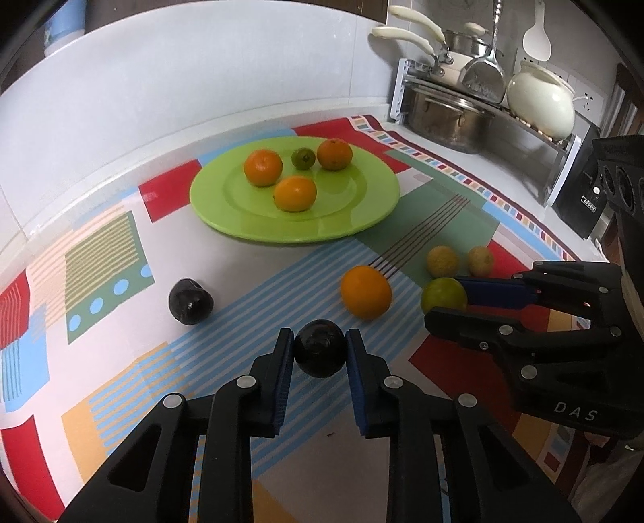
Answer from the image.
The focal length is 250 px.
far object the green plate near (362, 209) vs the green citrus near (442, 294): the green plate
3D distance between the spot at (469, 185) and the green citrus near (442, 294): 28cm
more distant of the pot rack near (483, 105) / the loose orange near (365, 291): the pot rack
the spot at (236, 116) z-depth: 28cm
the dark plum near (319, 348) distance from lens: 11cm
